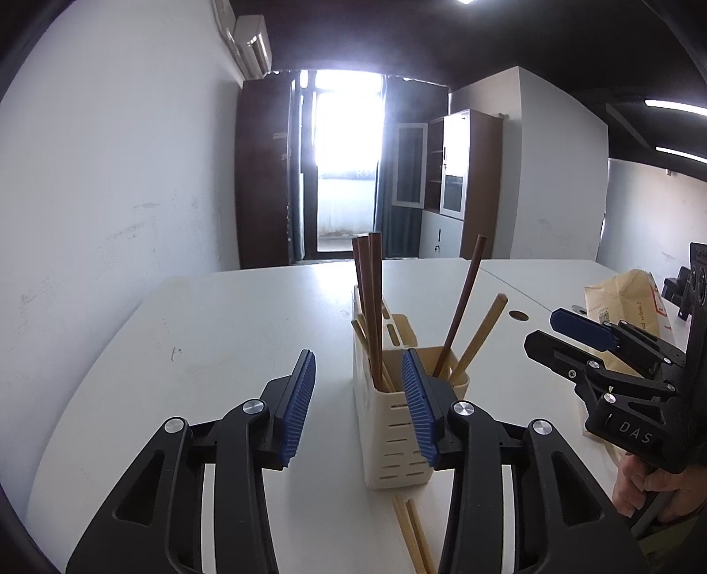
Prompt: depth of the surface at x=528, y=364
Response: 0.44 metres

Prompt: Find the distance between the surface at x=347, y=247 and the surface at x=528, y=364.
Response: 3.06 metres

Prompt: Length of the straight line joining the surface at x=442, y=195 and the surface at x=340, y=137?
Response: 1.38 metres

